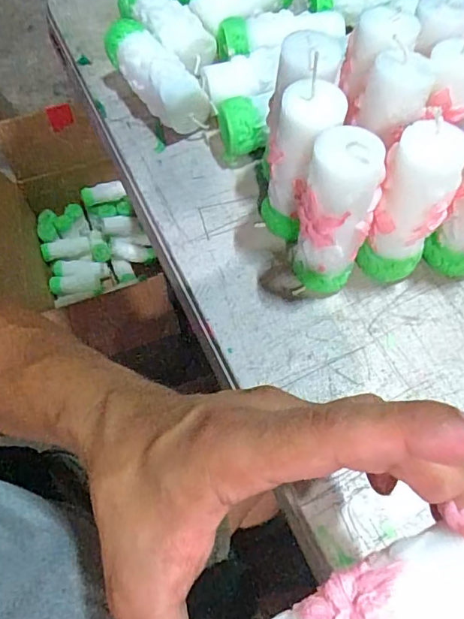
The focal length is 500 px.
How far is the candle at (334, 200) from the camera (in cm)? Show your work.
Opposite edges: (358, 126), (316, 294)
Real span ≈ 10.4 cm
Apparent span = √((358 − 316)² + (294 − 126)²) = 173 px
Distance = focal length × real span ÷ apparent span = 500 × 10.4 ÷ 173 = 30.1 cm
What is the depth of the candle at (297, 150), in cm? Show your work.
Opposite edges: (328, 82), (268, 229)
Real span ≈ 10.1 cm
Apparent span = √((328 − 268)² + (229 − 82)²) = 159 px
Distance = focal length × real span ÷ apparent span = 500 × 10.1 ÷ 159 = 31.8 cm
